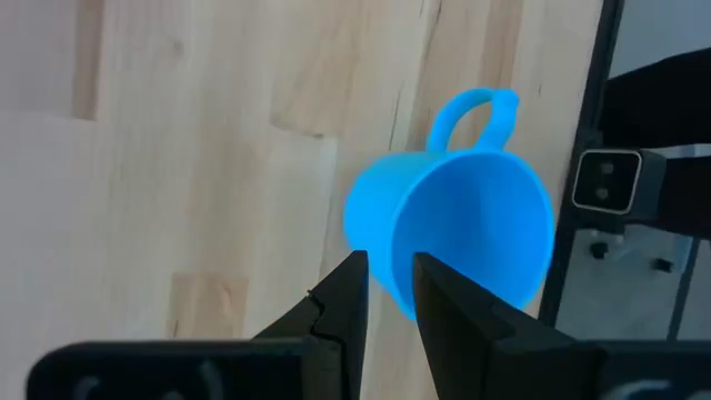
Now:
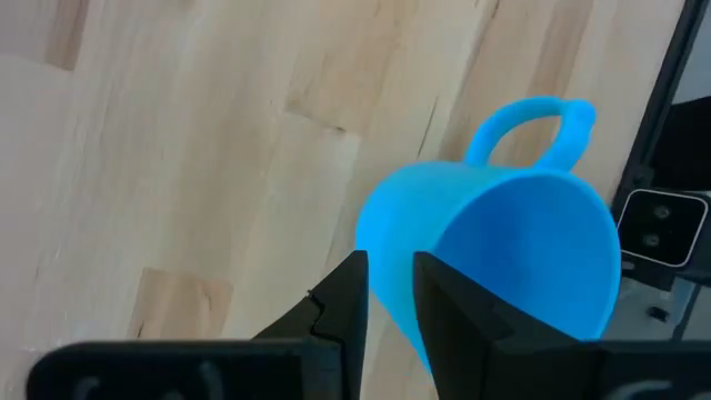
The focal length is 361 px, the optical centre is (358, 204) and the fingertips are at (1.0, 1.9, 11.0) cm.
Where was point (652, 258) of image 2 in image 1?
[605, 208]
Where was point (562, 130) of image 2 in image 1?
[492, 115]
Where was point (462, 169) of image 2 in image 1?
[416, 157]
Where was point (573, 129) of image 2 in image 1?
[500, 113]
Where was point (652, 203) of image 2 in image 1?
[600, 162]
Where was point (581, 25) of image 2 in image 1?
[516, 19]
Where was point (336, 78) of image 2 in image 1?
[309, 93]
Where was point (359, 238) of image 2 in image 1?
[347, 225]
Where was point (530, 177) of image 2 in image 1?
[468, 156]
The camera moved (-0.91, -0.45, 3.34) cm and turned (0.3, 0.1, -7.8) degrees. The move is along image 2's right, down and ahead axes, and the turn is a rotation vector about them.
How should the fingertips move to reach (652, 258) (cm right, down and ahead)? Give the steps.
In image 1: (605, 208)
Lens distortion: small
Without the rotation = (605, 208) rotated by (-0.3, -0.1, 7.8) degrees = (601, 243)
Disparity in x = 601 - 652 = -51 px
Pixels from centre = 601 - 358 = 243 px
Depth = (focal length · move right - pixels from centre · move ahead) / disparity = (361 · (-0.91) - 243 · 3.34) / (-51) = (-328.51 - 811.62) / (-51) = -1140.13 / (-51) = 22.4 cm
Right of the camera ≈ 18.5 cm
Down from the camera ≈ 3.4 cm
From the fingertips = (right, down, depth) - fingertips = (18.5, 3.4, 22.4) - (1.0, 1.9, 11.0) = (17.5, 1.5, 11.4) cm
Between the fingers? no
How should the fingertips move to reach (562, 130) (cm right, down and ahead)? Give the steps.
In image 1: (492, 115)
Lens distortion: small
Without the rotation = (492, 115) rotated by (-0.3, -0.1, 7.8) degrees = (502, 136)
Disparity in x = 502 - 562 = -60 px
Pixels from centre = 502 - 358 = 144 px
Depth = (focal length · move right - pixels from centre · move ahead) / disparity = (361 · (-0.91) - 144 · 3.34) / (-60) = (-328.51 - 480.96) / (-60) = -809.47 / (-60) = 13.5 cm
Right of the camera = (x - centre x) · depth / focal length = (562 - 358) · 13.5 / 361 = 7.6 cm
Down from the camera = (y - centre y) · depth / focal length = (130 - 204) · 13.5 / 361 = -2.8 cm
From the fingertips = (right, down, depth) - fingertips = (7.6, -2.8, 13.5) - (1.0, 1.9, 11.0) = (6.6, -4.7, 2.5) cm
Between the fingers? no
